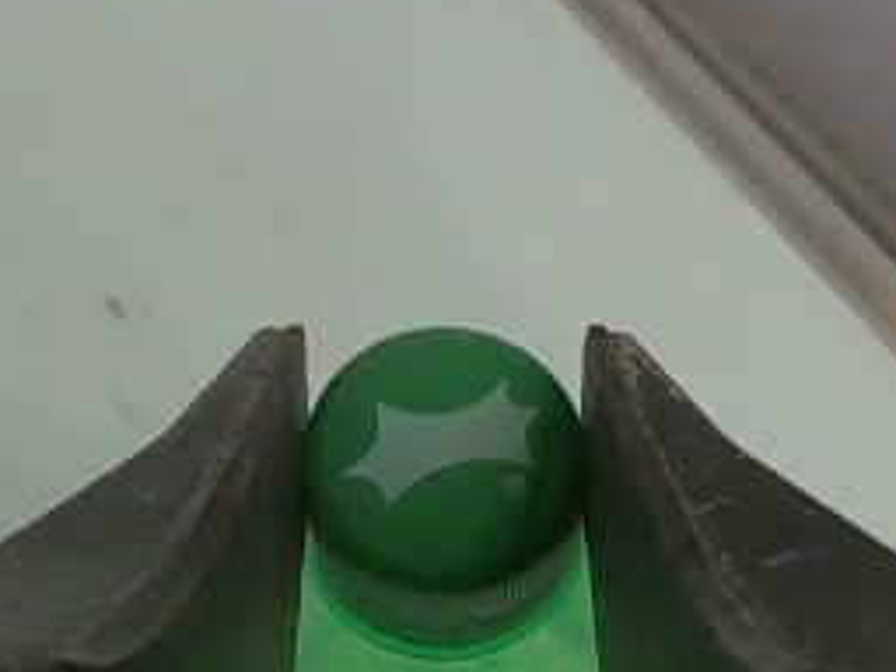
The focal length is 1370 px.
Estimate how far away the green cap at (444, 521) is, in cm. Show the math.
Actual size ≈ 3.1 cm
Opposite edges: (444, 330), (444, 645)
Size in the image = 645 - 330 = 315 px
Distance = focal length * actual size / size in the image = 1370 * 3.1 / 315 = 13.5 cm
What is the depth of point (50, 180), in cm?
38.1
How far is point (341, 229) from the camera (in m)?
0.381
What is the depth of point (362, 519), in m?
0.129
